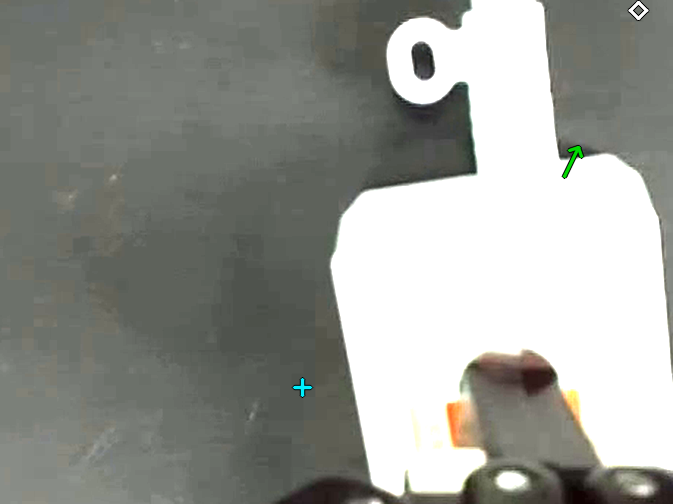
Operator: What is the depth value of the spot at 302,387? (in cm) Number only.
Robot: 21.7
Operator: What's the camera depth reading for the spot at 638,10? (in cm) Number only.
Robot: 18.9
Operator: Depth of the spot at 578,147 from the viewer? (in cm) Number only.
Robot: 19.7
